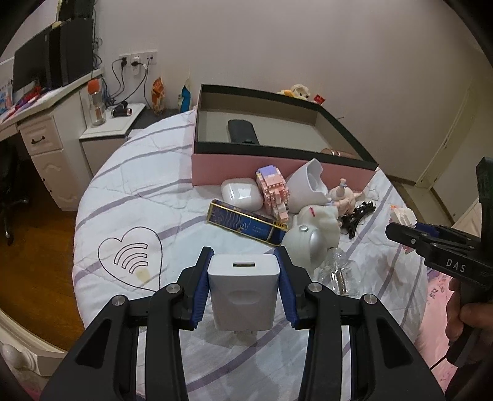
Prompt: Does the left side of the frame lie nearer to the outlined heart than the right side does?
Response: yes

Prompt: If you average the pixel positions of the outlined heart and the smooth white charger, is the result to the right or left of the outlined heart?
Response: right

Prompt: Which fits the blank to make this true, farther from or closer to: 'the outlined heart is ___ the camera than the smooth white charger'?
Response: farther from

